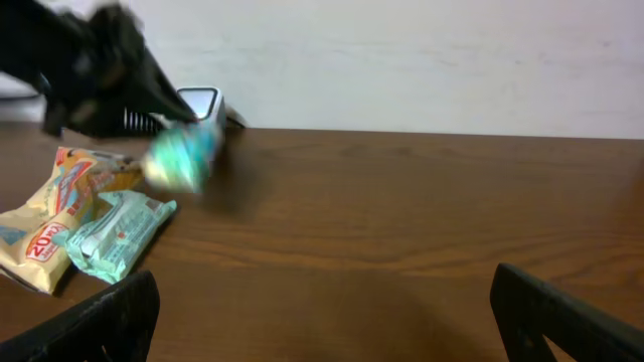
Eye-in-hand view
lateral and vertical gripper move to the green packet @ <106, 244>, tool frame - left 20 cm and down 11 cm
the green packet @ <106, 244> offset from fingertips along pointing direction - 18 cm
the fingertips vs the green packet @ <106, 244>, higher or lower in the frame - lower
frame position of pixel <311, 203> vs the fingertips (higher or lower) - higher
